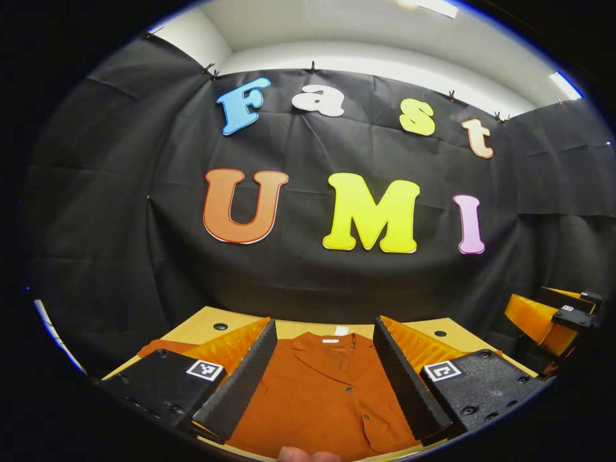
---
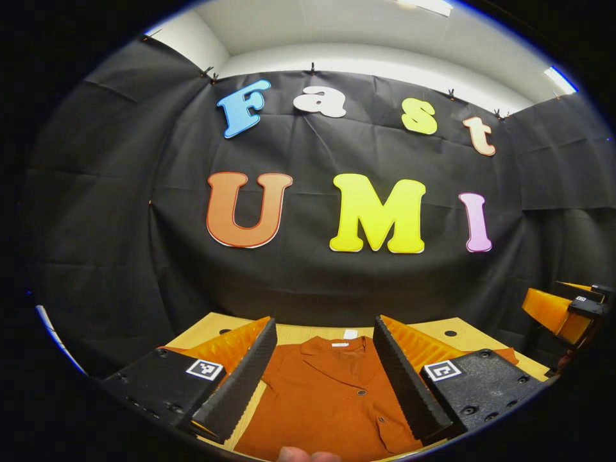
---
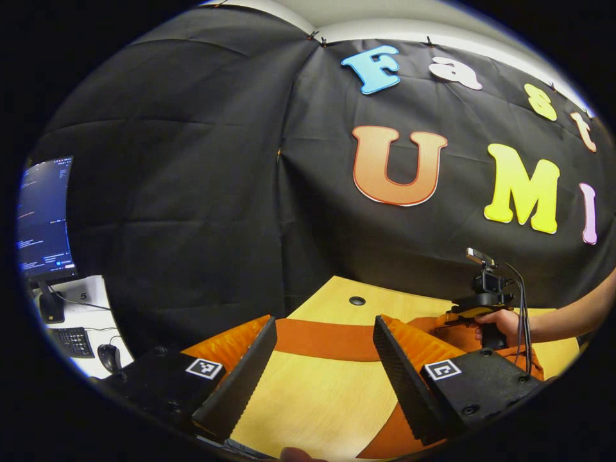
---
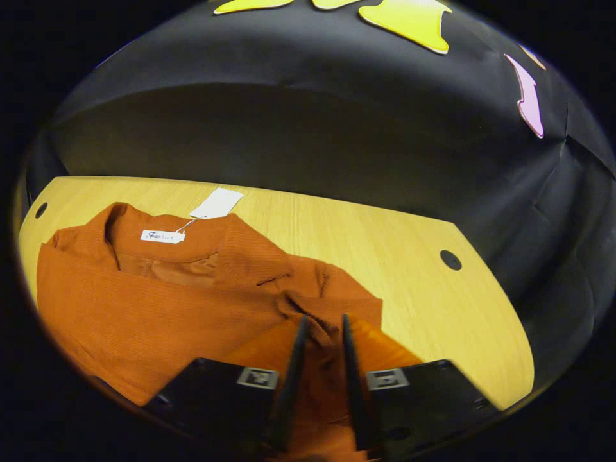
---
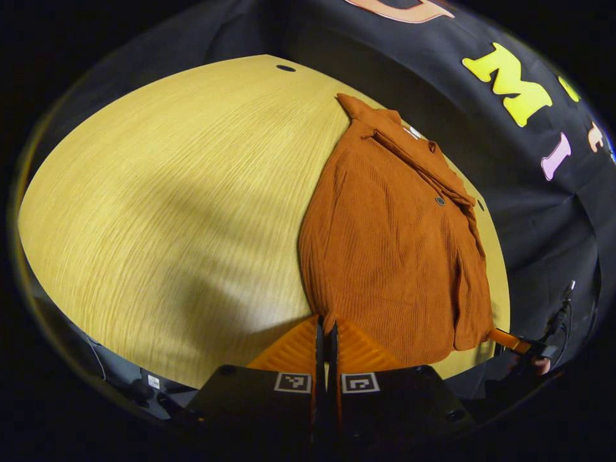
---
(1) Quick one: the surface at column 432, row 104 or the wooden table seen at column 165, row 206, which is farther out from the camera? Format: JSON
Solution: {"result": "surface at column 432, row 104"}
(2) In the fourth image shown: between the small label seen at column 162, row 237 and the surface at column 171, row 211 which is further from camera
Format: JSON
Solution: {"result": "surface at column 171, row 211"}
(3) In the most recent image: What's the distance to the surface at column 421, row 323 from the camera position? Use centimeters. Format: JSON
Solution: {"result_cm": 17.9}
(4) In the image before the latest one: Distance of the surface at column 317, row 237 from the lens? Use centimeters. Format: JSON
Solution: {"result_cm": 27.7}
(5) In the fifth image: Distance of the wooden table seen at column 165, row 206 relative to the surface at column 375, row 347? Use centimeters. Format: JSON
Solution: {"result_cm": 18.0}
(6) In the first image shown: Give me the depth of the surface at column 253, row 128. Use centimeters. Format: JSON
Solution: {"result_cm": 68.4}
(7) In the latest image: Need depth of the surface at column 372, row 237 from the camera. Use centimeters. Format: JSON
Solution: {"result_cm": 19.9}
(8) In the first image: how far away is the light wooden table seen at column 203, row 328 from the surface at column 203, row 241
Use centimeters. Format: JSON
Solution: {"result_cm": 34.7}
